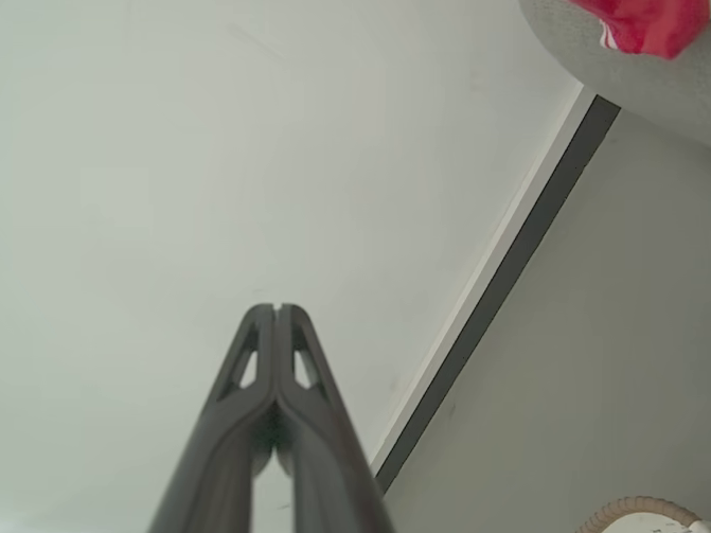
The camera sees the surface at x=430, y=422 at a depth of 93.0 cm.
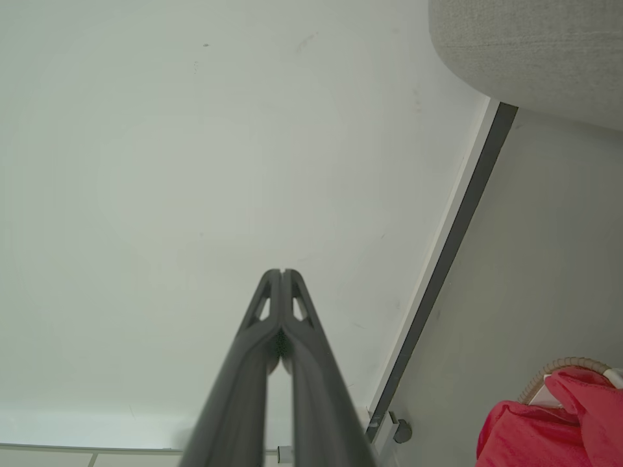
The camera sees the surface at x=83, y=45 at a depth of 49.7 cm.
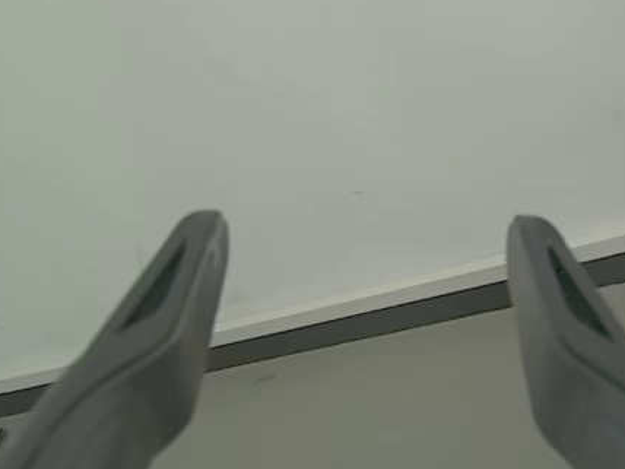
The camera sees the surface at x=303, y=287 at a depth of 83.9 cm.
